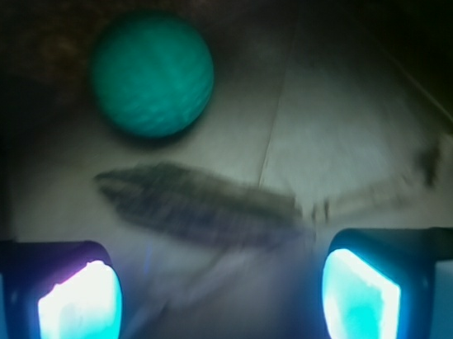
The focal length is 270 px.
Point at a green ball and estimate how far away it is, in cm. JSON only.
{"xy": [153, 75], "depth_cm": 7.5}
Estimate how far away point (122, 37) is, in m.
0.075
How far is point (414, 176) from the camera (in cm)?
9.0
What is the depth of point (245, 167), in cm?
9.6
